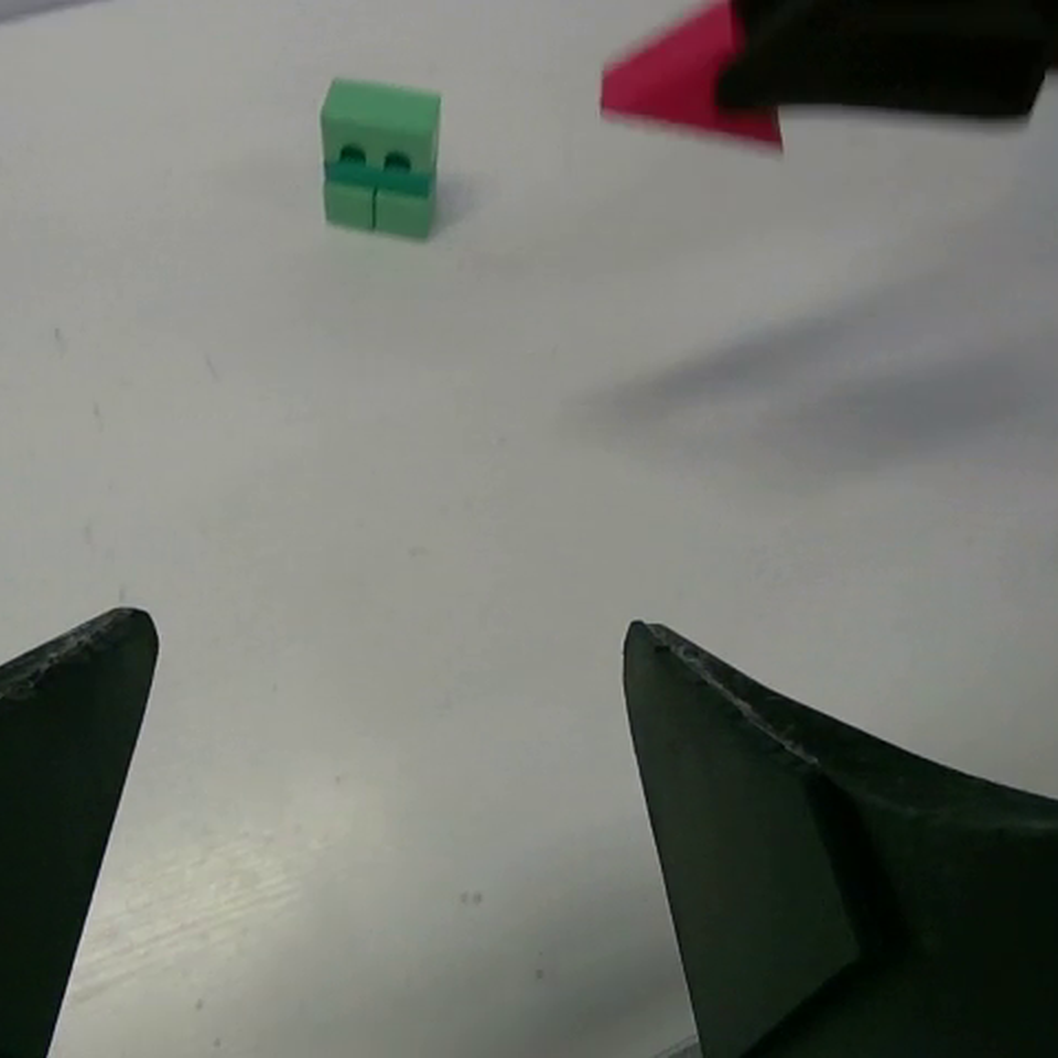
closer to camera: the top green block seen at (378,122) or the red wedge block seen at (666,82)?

The red wedge block is in front.

